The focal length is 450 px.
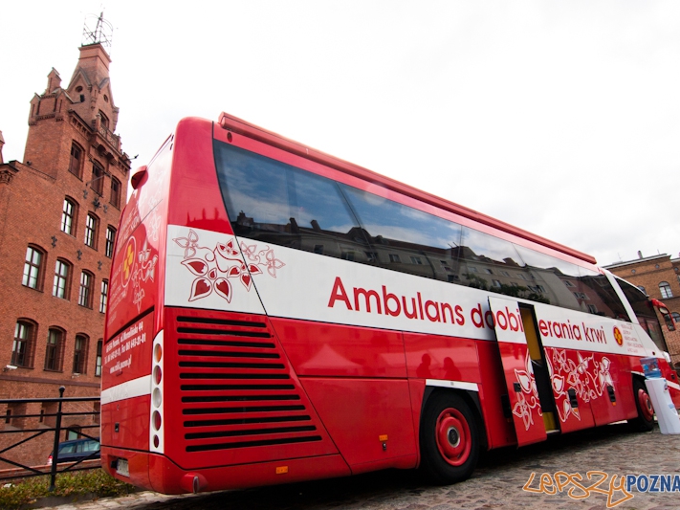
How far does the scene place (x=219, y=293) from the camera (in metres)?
3.62

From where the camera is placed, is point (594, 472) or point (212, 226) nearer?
point (212, 226)

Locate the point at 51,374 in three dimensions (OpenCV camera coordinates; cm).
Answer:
(-1266, 524, 1937)

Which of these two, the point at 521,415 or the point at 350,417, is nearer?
the point at 350,417

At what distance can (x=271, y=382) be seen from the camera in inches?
143

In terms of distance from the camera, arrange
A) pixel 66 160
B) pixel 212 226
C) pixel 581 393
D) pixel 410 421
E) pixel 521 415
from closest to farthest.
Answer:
pixel 212 226 → pixel 410 421 → pixel 521 415 → pixel 581 393 → pixel 66 160

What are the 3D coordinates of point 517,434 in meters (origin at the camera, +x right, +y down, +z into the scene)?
(2.25, 2.28, 5.69)

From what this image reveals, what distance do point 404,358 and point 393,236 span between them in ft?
4.69

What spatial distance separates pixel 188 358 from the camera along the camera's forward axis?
333 centimetres

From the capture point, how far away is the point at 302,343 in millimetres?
3956

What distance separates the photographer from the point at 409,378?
4.75 metres

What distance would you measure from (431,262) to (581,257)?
6.10m

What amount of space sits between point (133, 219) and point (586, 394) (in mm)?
7474

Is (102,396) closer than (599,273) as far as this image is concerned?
Yes

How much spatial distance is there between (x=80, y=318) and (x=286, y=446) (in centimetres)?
2203

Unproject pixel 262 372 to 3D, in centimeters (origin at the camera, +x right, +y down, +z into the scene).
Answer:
(-63, 95, 360)

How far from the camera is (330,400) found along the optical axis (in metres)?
3.97

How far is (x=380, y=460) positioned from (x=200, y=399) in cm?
188

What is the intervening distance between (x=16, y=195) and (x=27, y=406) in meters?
8.77

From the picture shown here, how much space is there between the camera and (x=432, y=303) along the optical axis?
17.8ft

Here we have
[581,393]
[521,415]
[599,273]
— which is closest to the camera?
[521,415]

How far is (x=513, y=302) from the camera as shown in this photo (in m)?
6.65

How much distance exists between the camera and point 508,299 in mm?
6619
